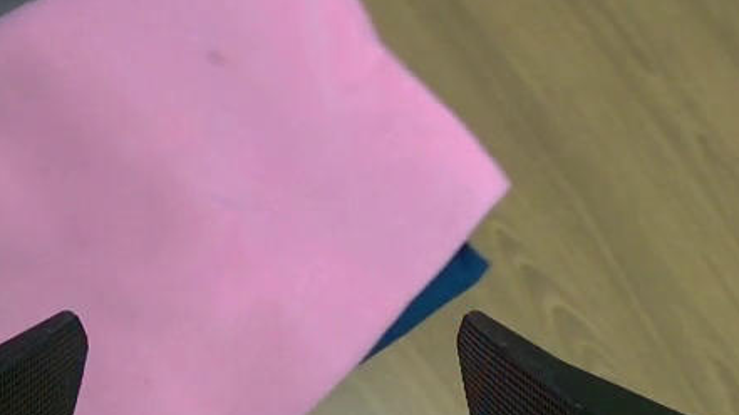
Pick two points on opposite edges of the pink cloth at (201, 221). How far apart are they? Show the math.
Physical span ≈ 18.9 cm
Opposite edges: (0, 20), (350, 369)
Span in the image = sqrt((350 - 0)^2 + (369 - 20)^2) = 494 px
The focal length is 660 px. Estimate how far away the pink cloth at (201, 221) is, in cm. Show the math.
Distance = focal length * physical span / span in the image = 660 * 18.9 / 494 = 25.3 cm
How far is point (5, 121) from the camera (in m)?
0.233
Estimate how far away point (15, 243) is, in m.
0.232
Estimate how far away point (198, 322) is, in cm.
25.6
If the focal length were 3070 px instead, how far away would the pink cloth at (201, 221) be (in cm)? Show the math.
Distance = focal length * physical span / span in the image = 3070 * 18.9 / 494 = 117.5 cm
